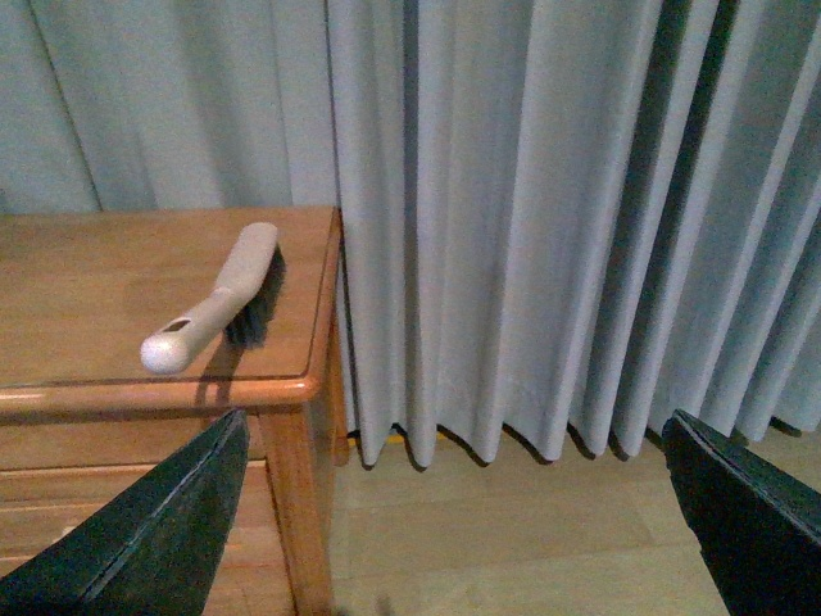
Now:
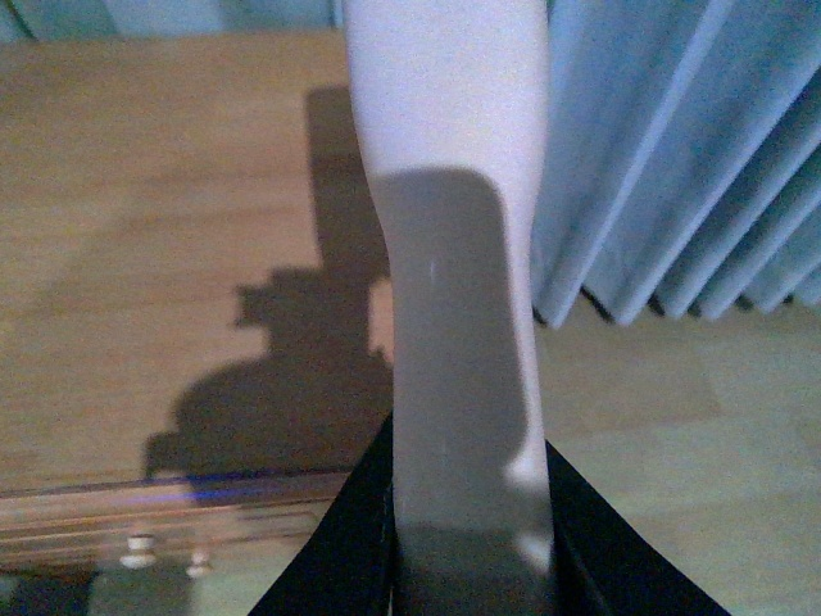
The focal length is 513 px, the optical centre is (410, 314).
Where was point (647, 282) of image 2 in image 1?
[558, 413]
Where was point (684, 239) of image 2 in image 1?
[571, 365]
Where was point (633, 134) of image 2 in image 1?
[502, 275]
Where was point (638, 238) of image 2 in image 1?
[541, 372]
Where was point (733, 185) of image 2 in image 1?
[600, 322]
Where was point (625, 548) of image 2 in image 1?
on the gripper
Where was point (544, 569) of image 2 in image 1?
on the gripper
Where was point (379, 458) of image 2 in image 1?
on the gripper
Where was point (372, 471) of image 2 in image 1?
on the gripper
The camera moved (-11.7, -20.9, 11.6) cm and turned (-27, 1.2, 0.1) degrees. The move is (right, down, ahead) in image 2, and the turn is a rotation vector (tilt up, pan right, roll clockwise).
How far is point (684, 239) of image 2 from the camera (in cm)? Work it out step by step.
In image 1: (571, 365)
Lens distortion: small
Corrected for the turn = (571, 365) rotated by (27, -1.2, -0.1) degrees = (569, 114)
Shift in y = 114 − 239 = -125 px
Pixels from centre = 114 − 314 = -200 px
Depth = (focal length × move down − pixels from centre × move ahead) ÷ shift = (513 × (-20.9) − (-200) × 11.6) ÷ (-125) = (-10721.7 − (-2320)) ÷ (-125) = -8401.7 ÷ (-125) = 67.2 cm
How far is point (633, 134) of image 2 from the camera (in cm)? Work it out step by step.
In image 1: (502, 275)
Lens distortion: small
Corrected for the turn = (502, 275) rotated by (27, -1.2, -0.1) degrees = (505, 2)
Shift in y = 2 − 134 = -132 px
Pixels from centre = 2 − 314 = -312 px
Depth = (focal length × move down − pixels from centre × move ahead) ÷ shift = (513 × (-20.9) − (-312) × 11.6) ÷ (-132) = (-10721.7 − (-3619.2)) ÷ (-132) = -7102.5 ÷ (-132) = 53.8 cm
